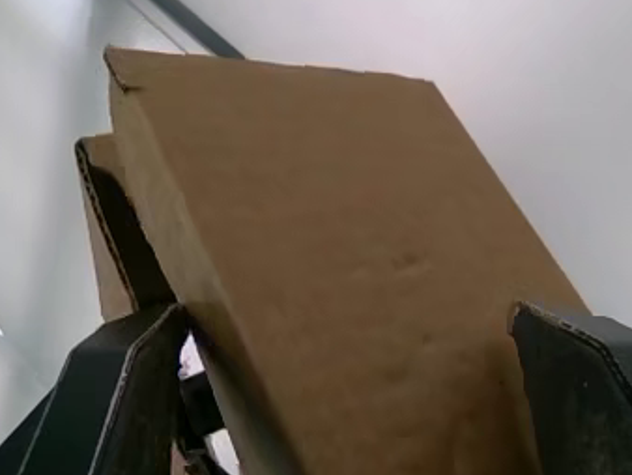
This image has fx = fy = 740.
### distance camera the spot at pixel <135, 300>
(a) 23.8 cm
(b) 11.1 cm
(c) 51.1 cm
b

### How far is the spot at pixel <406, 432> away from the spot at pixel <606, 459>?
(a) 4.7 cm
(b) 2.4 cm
b

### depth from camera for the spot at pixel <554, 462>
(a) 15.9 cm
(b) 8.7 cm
b

